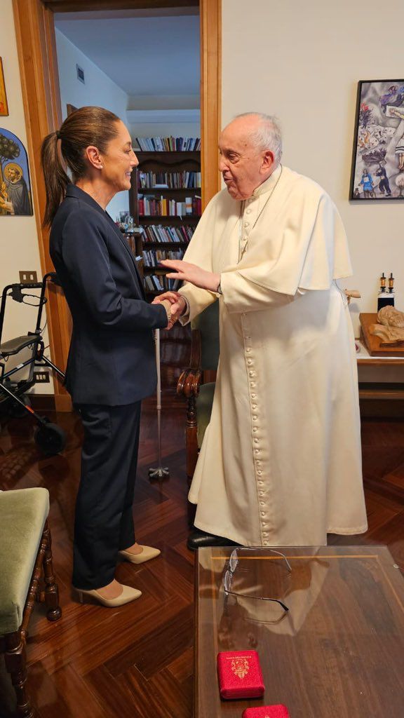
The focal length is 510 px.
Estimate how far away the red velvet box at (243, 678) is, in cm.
113.0
